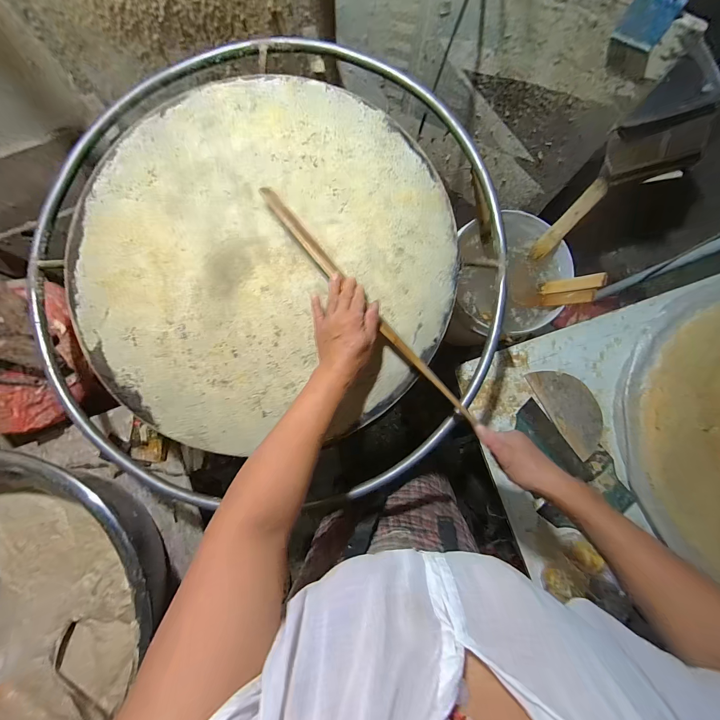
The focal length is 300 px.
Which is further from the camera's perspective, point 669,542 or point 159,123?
point 669,542

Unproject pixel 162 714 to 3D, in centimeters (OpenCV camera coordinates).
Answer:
(-11.2, 20.2, 17.3)

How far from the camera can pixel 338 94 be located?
0.533 meters

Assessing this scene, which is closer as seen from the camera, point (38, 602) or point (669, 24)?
point (669, 24)

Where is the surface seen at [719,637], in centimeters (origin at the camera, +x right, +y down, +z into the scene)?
(32.2, 24.9, 27.2)

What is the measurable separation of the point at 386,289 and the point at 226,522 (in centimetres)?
38.2

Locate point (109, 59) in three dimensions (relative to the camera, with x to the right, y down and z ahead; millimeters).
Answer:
(-500, -599, 606)

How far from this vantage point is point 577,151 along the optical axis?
65.5 cm

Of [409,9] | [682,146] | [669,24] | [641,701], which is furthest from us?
[682,146]

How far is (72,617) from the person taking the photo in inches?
24.06

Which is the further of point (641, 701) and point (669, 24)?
point (669, 24)

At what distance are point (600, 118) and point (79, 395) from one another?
3.921 ft

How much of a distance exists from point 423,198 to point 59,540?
94.3 cm

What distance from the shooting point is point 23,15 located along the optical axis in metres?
0.468

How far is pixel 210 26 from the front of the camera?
61.1cm

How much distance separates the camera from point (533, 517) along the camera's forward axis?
0.641 meters

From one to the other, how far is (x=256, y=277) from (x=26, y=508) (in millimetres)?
673

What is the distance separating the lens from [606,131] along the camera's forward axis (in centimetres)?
59.8

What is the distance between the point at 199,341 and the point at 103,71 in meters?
0.628

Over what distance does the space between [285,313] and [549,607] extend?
459 mm

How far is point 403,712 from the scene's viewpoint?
6.82 inches

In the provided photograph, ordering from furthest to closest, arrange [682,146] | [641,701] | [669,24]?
[682,146] → [669,24] → [641,701]

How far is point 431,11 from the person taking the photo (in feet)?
1.835
